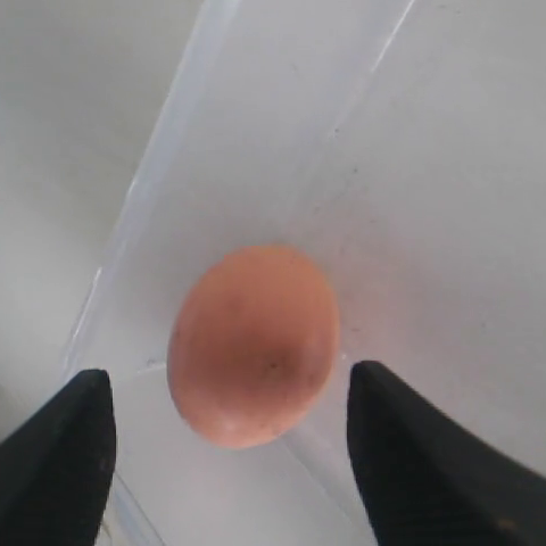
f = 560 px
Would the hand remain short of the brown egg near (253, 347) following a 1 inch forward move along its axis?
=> No.
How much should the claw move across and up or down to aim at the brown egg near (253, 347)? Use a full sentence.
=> Centering the claw on the brown egg near (253, 347) means moving it 0.2 inches to the right and 0.3 inches up.
